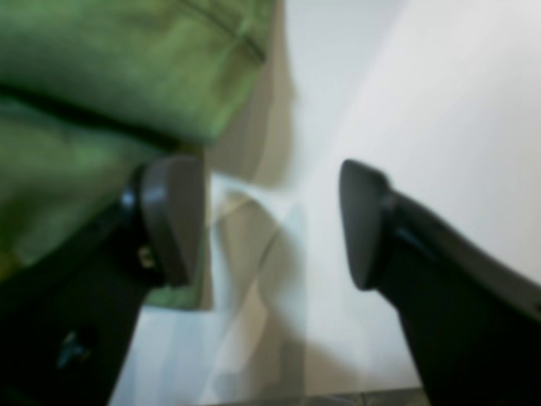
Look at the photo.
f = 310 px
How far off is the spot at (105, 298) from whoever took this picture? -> 7.2 centimeters
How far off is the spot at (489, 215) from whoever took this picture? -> 15.8 centimeters
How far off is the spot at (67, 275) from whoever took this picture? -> 6.2 centimeters
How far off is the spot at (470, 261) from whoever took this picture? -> 6.2 centimeters
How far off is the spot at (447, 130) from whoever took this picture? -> 14.9 centimeters
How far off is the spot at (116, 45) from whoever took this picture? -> 10.5 centimeters
